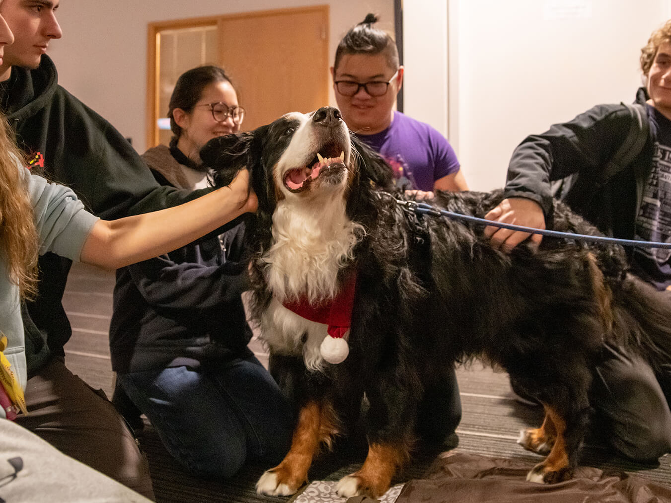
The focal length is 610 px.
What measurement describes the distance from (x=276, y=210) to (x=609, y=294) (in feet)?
3.55

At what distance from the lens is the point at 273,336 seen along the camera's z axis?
1689mm

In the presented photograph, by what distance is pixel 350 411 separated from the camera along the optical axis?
6.33 feet

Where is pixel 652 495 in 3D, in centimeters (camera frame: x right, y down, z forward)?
(80, 62, 160)

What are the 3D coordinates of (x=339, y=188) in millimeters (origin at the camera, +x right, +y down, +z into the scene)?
(10, -157, 1525)

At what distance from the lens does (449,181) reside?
2.43 meters

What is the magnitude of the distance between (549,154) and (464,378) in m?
1.27

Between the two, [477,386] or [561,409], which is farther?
[477,386]

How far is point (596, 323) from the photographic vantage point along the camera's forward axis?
183 centimetres

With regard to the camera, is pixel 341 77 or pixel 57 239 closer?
pixel 57 239

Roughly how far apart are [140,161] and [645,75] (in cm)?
185

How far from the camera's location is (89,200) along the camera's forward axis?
5.19 ft

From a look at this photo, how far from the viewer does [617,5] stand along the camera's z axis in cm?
380

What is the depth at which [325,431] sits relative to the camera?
1.76m

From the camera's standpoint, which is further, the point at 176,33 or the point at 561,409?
the point at 176,33

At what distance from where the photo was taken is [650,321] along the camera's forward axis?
203cm

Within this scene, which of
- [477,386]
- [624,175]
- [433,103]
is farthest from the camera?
[433,103]

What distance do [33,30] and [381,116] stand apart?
1.19 m

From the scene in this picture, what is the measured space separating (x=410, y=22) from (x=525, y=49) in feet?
2.44

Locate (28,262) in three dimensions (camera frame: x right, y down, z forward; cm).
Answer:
(-60, 2, 115)

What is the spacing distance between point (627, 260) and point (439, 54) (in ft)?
7.46

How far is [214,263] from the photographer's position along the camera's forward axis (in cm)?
194

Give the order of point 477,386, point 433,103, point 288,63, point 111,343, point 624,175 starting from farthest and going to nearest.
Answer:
point 288,63, point 433,103, point 477,386, point 624,175, point 111,343
